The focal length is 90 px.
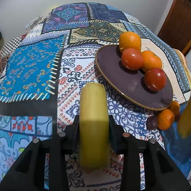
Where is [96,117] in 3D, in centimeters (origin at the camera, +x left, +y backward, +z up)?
(-0.1, -9.5, -2.4)

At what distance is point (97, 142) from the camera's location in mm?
83

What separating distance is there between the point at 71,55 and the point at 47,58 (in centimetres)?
5.9

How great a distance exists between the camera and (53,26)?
25.9cm

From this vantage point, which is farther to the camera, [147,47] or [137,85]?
[147,47]

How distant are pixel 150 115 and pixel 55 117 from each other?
0.153 m

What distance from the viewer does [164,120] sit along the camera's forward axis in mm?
107

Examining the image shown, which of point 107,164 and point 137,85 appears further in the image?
point 137,85

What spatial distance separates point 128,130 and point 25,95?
0.176 metres

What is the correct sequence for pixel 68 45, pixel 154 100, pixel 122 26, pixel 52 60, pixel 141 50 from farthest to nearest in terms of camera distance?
pixel 122 26, pixel 141 50, pixel 68 45, pixel 52 60, pixel 154 100

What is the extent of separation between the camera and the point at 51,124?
110 millimetres

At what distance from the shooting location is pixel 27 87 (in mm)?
132

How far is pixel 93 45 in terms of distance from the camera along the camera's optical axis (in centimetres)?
19.7

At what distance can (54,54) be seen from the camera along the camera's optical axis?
180 millimetres

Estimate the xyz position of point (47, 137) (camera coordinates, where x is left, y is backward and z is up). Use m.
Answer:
(0.064, -0.099, -0.056)

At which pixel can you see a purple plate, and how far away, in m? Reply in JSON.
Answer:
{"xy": [132, 82], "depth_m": 0.162}

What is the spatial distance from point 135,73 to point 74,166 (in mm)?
196

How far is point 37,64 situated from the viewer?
0.532 ft

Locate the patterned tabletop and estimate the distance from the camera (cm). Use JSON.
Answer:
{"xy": [28, 70], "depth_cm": 15.1}
